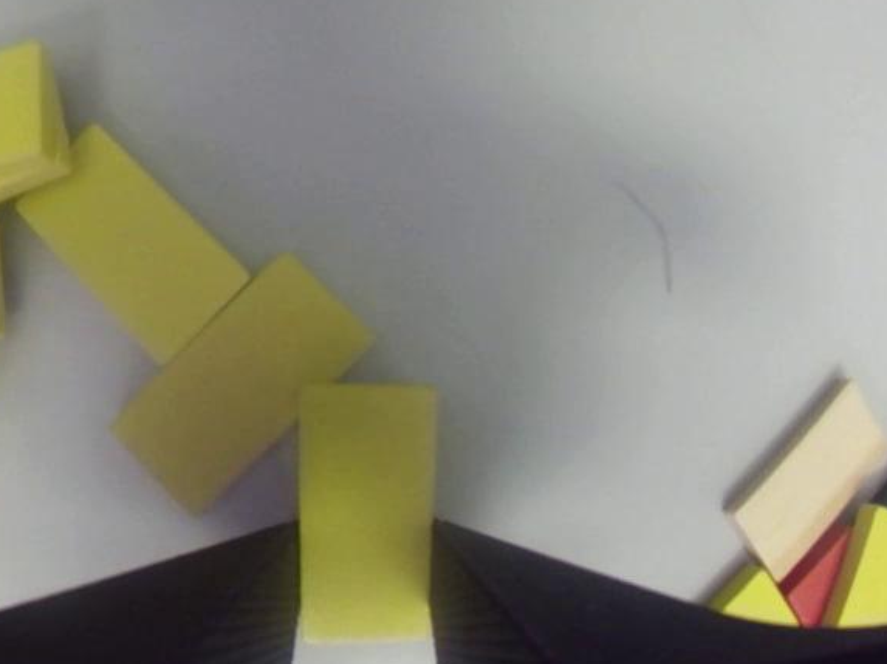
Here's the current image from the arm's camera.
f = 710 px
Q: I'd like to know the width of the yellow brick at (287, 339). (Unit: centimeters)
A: 2.1 cm
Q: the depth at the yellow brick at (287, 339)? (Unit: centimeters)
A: 11.4 cm
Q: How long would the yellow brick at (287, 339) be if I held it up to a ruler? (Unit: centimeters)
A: 4.2 cm
